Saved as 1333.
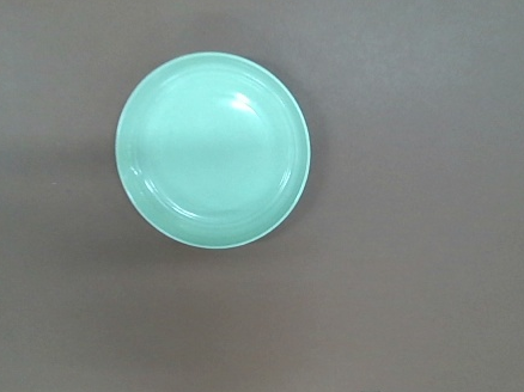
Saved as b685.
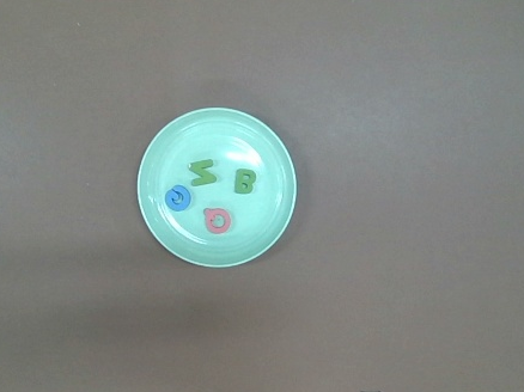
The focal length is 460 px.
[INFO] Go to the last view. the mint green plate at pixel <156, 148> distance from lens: 22.6 in
